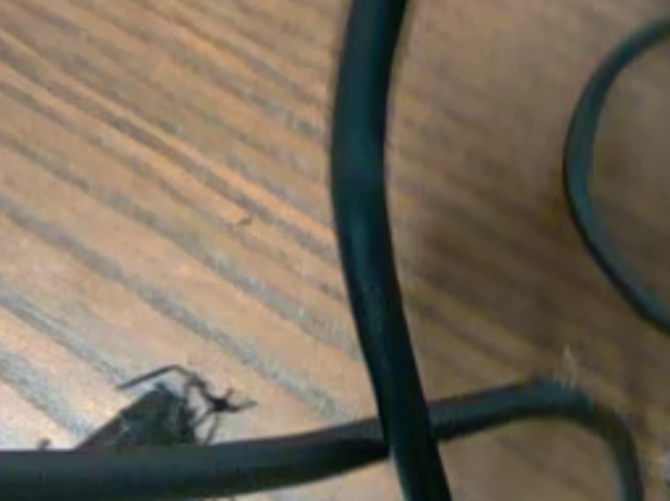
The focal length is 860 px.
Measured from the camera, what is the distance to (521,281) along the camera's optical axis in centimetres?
17.6

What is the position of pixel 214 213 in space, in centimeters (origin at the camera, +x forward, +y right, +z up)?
(18.0, -2.4, 0.8)

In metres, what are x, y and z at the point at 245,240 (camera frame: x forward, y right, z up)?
(0.179, -0.018, 0.003)

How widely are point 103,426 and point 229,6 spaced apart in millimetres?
90

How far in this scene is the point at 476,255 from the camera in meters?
0.177

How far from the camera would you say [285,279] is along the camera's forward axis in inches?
6.99

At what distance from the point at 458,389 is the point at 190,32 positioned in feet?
0.310

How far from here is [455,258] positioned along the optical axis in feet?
0.581

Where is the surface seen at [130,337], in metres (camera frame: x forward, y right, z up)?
(0.177, -0.040, -0.017)

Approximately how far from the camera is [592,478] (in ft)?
0.560

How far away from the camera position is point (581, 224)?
0.581ft

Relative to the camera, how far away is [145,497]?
82 mm

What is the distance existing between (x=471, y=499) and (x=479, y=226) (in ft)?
0.178

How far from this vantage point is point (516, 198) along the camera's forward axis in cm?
17.8

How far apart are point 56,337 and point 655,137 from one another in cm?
13.1

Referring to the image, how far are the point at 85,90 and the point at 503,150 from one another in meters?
0.090

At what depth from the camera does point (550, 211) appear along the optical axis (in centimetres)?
17.8

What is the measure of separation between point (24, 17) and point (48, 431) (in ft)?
0.284
